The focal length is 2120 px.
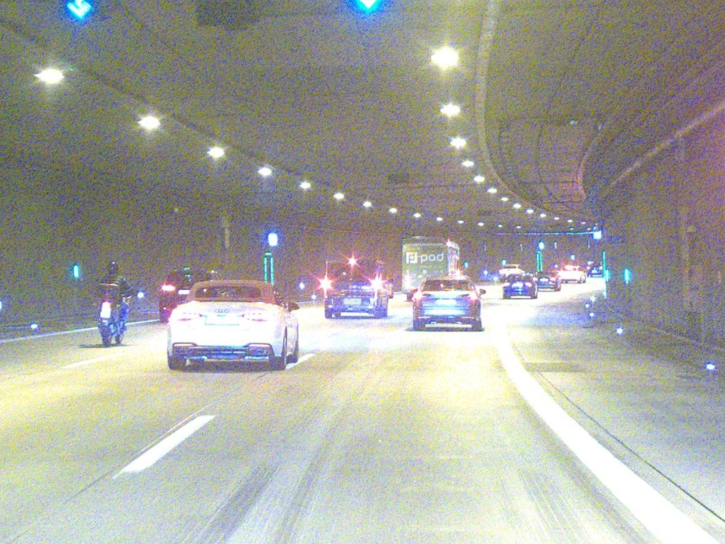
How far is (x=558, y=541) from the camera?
39.4 feet

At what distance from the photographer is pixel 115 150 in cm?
5929

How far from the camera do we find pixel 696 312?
45.0 metres

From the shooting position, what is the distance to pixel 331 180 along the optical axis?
7878 cm

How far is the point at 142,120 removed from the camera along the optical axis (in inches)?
1916

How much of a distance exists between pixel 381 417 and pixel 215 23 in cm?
1003

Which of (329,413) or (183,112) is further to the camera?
(183,112)

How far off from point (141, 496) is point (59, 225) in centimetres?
4409

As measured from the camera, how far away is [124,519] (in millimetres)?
12785

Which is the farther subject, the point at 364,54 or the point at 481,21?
the point at 364,54

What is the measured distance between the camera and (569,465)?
16.7m

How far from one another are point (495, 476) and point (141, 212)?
54.3 m

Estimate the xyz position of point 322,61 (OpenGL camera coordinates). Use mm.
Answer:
(-671, 3567, -36287)

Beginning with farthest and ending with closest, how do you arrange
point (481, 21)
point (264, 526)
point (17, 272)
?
1. point (17, 272)
2. point (481, 21)
3. point (264, 526)

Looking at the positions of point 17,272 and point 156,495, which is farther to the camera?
point 17,272

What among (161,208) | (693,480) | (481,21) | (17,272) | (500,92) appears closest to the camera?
(693,480)

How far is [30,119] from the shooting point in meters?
47.4

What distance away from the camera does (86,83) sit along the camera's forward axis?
38.9m

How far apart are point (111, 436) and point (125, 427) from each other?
0.73 metres

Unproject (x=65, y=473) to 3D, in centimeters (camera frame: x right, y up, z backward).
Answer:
(-218, -147, -1559)

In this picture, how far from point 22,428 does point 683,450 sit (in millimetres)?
6171

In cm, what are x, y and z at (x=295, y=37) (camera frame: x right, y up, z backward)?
(-103, 355, -3246)

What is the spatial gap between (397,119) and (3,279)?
401 inches
